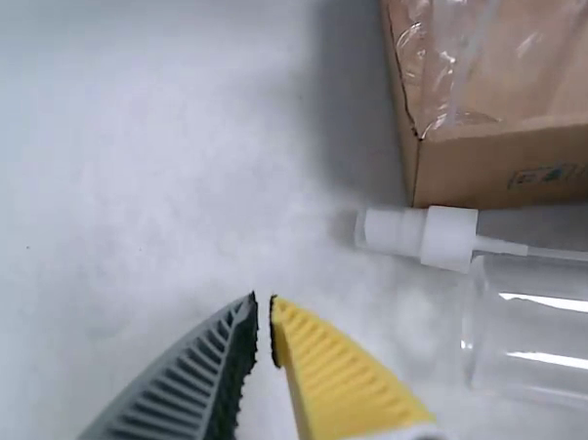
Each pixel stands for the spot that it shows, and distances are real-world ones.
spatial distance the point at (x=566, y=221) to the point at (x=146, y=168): 6.7 in
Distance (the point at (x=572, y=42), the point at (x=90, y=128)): 8.4 in
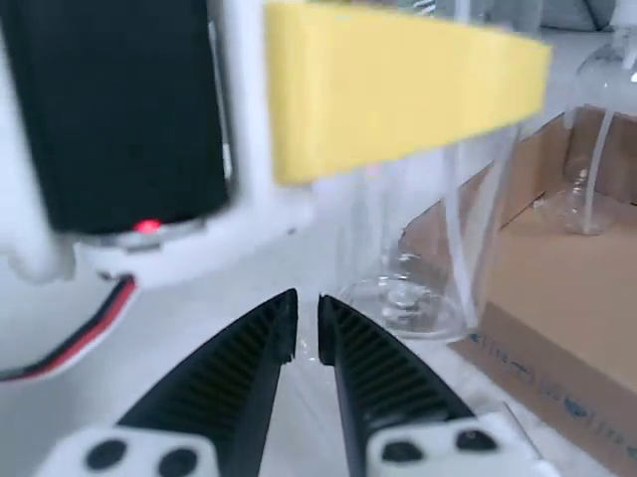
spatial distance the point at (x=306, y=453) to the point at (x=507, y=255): 6.0 in
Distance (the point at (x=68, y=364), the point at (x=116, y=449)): 8.5 in
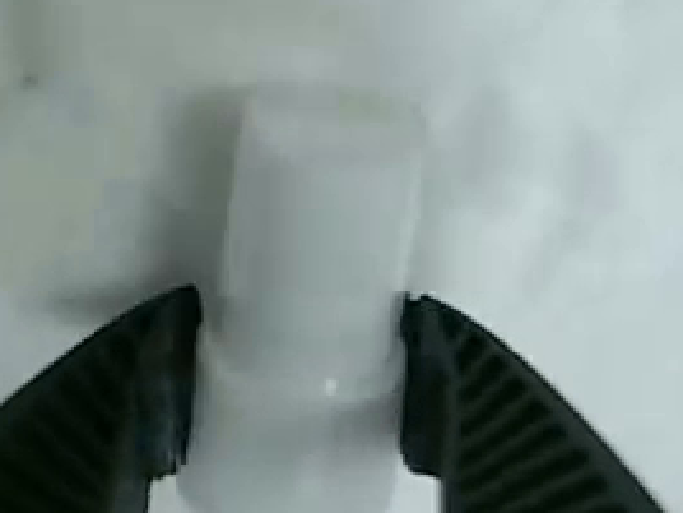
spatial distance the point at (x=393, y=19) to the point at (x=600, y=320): 2.0 in
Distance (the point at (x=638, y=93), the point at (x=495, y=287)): 1.2 in
